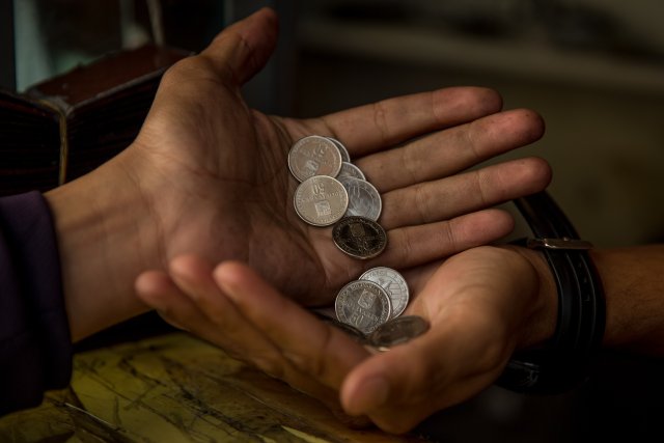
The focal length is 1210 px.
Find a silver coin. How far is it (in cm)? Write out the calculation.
Location: (397, 331)
Edges: (369, 341), (427, 322)
Size in pixels = √((427 - 369)² + (341 - 322)²) = 61 px
True size ≈ 2.2 cm
Depth = focal length × true size / size in pixels = 1210 × 2.2 / 61 = 43.6 cm
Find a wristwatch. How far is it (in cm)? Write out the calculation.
Location: (573, 305)
Edges: (554, 201), (558, 392)
Size in pixels = √((558 - 554)² + (392 - 201)²) = 191 px
True size ≈ 7.9 cm
Depth = focal length × true size / size in pixels = 1210 × 7.9 / 191 = 50.0 cm
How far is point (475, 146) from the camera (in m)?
0.536
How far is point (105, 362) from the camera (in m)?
0.510
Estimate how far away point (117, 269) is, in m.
0.468
